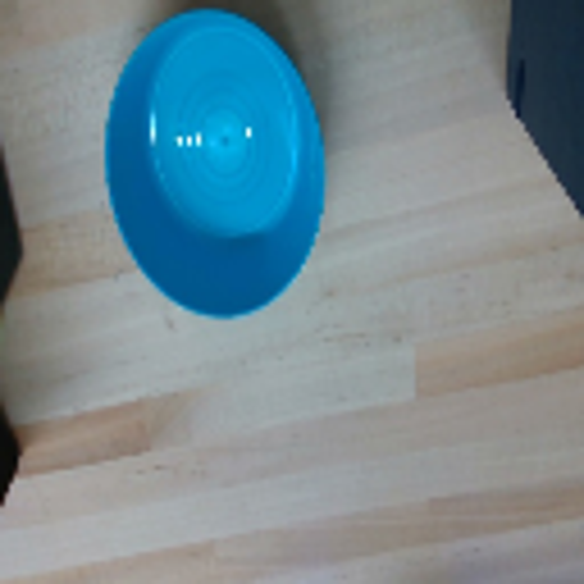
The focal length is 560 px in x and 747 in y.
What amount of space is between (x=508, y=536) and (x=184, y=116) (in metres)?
0.339

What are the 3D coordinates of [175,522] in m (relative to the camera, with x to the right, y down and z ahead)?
(-0.091, 0.134, 0.438)

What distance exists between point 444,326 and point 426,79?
124mm

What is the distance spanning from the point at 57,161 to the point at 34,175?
0.016 metres

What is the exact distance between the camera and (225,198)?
0.346 metres

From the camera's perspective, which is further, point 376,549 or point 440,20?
point 376,549

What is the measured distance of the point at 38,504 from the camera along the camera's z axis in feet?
1.409

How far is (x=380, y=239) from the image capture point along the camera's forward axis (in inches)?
14.08

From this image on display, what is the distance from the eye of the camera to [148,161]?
1.097 feet

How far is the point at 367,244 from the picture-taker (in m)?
0.358

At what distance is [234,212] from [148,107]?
0.222ft

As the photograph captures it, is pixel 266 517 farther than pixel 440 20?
Yes

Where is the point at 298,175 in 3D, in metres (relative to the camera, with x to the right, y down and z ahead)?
(0.004, -0.053, 0.341)

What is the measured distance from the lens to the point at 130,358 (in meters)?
0.387

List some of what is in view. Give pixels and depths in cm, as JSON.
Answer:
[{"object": "blue bowl", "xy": [216, 161], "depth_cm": 33.8}]

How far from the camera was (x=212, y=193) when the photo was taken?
34.5 cm

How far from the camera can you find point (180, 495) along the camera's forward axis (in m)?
0.429
